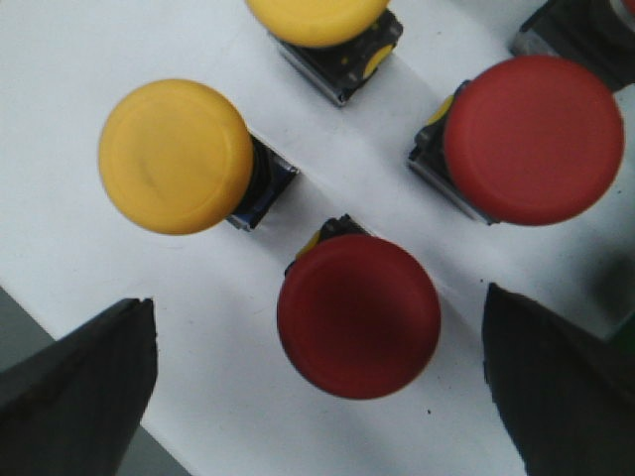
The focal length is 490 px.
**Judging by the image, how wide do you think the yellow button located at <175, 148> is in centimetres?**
I'd estimate 3.7 cm.

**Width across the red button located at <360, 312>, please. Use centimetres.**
Approximately 3.8 cm.

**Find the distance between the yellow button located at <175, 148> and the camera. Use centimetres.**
About 11.6 cm.

